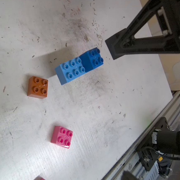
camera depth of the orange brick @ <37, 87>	9.0 inches
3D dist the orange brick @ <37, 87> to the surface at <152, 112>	16.8 inches
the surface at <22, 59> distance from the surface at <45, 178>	8.2 inches
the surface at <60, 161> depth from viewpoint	10.2 inches
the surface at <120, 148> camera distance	15.3 inches
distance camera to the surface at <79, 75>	9.9 inches
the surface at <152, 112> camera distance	21.1 inches
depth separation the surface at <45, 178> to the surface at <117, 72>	8.3 inches
